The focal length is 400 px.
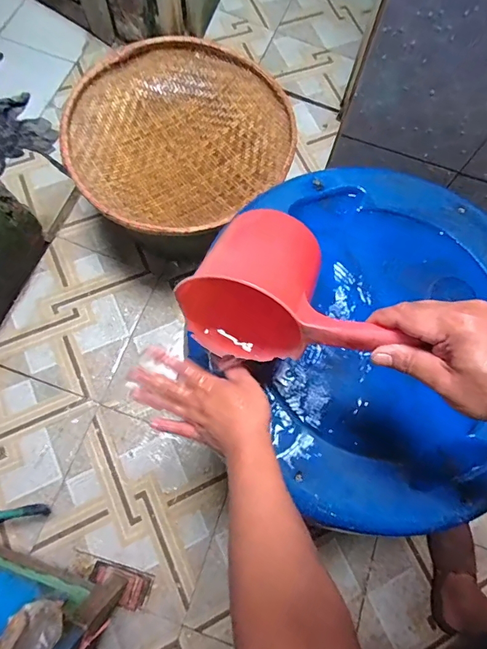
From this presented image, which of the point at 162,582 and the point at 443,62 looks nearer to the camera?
the point at 443,62

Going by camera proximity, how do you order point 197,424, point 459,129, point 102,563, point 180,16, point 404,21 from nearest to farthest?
point 197,424, point 404,21, point 459,129, point 102,563, point 180,16

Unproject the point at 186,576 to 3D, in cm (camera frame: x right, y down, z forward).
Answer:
(-13.9, 61.9, 98.5)

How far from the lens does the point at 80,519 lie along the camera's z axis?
3.289 ft

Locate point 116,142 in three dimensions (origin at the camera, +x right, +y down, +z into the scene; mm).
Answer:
(-324, -463, 1024)

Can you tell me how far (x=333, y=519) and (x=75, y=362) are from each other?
860 mm

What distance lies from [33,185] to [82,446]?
786 mm

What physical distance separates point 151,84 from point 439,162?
2.487ft

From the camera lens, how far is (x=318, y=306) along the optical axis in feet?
1.922

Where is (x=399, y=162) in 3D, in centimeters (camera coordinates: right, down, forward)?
(32.3, -33.6, 83.4)

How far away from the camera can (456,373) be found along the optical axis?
288 millimetres

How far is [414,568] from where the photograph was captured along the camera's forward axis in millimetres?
1035

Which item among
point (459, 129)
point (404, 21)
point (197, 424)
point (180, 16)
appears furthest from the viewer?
point (180, 16)

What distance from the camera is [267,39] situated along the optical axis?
4.981ft

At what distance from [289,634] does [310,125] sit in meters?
1.459

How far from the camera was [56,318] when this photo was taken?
1.150 m

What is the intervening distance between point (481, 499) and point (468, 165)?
615mm

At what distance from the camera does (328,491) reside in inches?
19.67

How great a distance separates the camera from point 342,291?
1.944ft

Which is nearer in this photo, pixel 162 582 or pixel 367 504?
pixel 367 504

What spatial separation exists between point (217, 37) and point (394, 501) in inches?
64.70

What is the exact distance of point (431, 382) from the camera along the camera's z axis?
306 millimetres

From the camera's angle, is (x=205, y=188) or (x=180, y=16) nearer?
(x=205, y=188)
